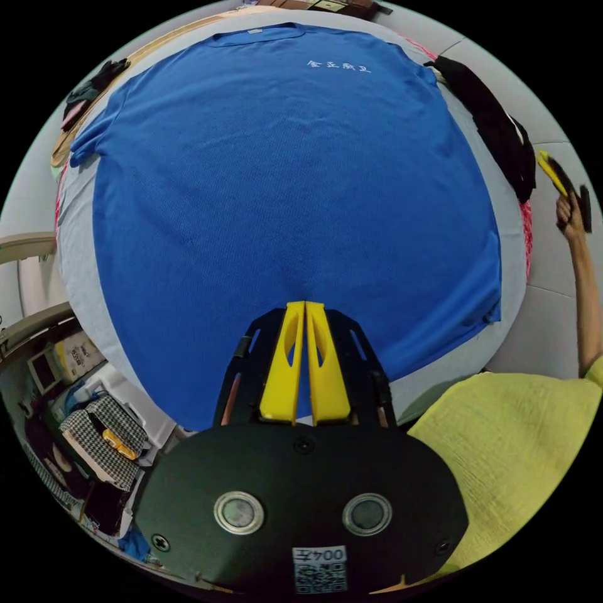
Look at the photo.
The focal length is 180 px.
Q1. How far from the camera would you say the point at (418, 182) is?
a: 0.165 meters
b: 0.102 meters
A1. a

Q2. Would the point at (311, 278) be more than 0.3 meters from the camera in this shot?
a: No
b: Yes
A2. a

Q3. how much further is the point at (389, 207) than the point at (360, 392) from the cam
a: 0.103 meters
b: 0.058 meters
c: 0.033 meters
A3. a

